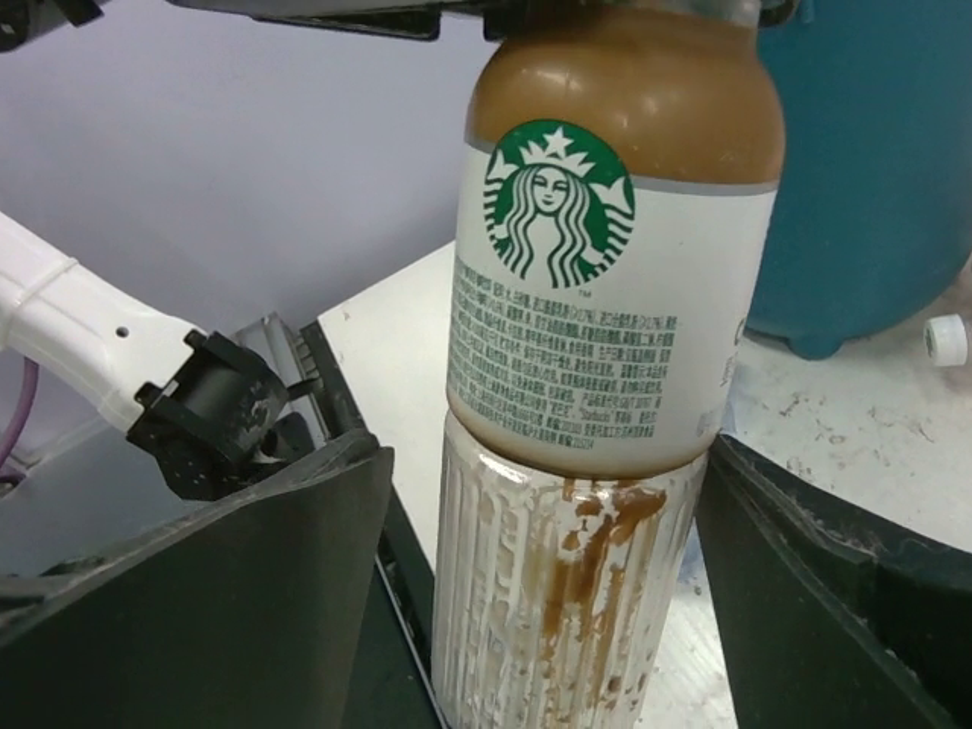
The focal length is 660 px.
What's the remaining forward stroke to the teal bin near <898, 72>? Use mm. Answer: 219mm
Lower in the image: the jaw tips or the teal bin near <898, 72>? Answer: the jaw tips
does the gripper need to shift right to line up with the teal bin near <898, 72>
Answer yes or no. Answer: yes
